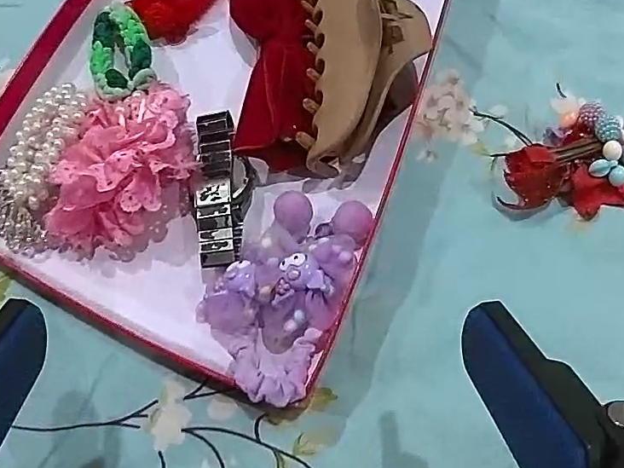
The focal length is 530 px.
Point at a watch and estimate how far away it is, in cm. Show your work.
Pixel: (218, 197)
Edges: (196, 188), (253, 191)
Apparent size = sqrt((253 - 196)^2 + (191 - 188)^2) = 57 px
True size ≈ 2.5 cm
Depth = focal length * true size / apparent size = 530 * 2.5 / 57 = 23.2 cm
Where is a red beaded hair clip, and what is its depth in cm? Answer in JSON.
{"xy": [577, 164], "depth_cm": 20.7}
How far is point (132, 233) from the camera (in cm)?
22.9
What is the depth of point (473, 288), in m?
0.200
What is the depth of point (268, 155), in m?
0.227
